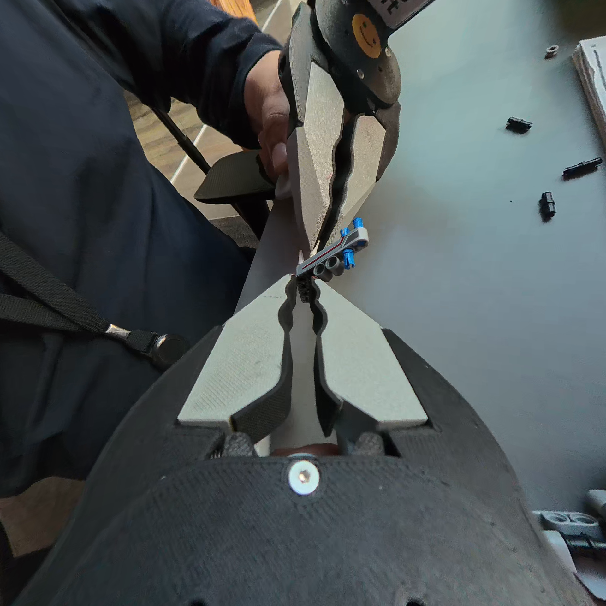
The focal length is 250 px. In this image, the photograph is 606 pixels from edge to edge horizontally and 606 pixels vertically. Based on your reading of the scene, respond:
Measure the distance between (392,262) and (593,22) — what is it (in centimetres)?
25.7

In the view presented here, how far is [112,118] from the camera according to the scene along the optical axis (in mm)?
224

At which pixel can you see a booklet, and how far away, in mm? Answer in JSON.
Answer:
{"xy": [590, 75], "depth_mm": 172}

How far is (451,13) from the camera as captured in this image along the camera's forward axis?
283 mm

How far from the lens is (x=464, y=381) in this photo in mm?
132

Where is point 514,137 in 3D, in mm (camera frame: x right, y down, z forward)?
(153, -120, 184)

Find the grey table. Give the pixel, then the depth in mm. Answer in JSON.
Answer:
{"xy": [459, 294], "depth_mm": 152}

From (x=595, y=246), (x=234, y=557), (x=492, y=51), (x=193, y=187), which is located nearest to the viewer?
(x=234, y=557)

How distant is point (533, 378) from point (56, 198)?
12.30 inches

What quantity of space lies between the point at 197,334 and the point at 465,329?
0.729 ft

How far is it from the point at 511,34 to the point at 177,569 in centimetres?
40.4

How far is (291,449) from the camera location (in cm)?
14.8

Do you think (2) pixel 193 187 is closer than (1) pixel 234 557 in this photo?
No

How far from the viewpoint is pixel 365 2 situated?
0.16 m

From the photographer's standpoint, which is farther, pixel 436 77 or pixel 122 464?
pixel 436 77

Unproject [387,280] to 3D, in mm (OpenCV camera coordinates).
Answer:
(57, -15, 174)

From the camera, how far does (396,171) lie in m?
0.21

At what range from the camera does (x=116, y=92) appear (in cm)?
23.5

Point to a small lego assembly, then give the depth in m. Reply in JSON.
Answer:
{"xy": [330, 254], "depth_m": 0.130}

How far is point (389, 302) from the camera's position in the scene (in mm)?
166
